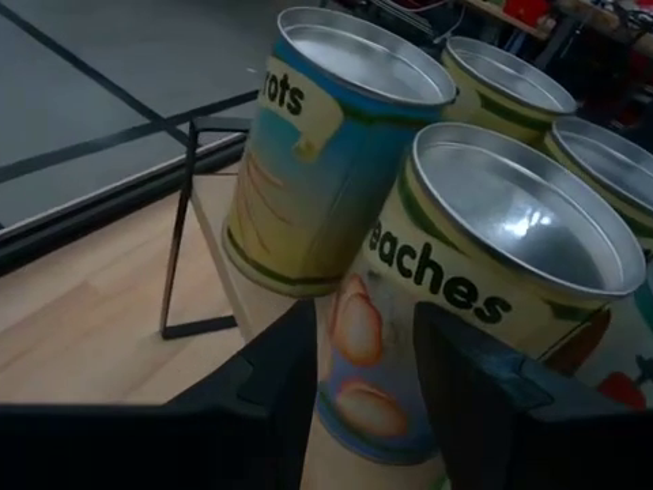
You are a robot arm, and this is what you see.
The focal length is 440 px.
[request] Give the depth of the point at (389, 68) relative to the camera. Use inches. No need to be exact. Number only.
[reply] 6
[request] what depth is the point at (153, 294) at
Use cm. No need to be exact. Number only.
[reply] 34
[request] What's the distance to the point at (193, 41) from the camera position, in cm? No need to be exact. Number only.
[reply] 268
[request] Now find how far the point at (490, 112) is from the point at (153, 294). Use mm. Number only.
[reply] 277
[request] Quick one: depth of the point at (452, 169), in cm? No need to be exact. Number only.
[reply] 12
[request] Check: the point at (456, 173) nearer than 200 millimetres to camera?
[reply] Yes.
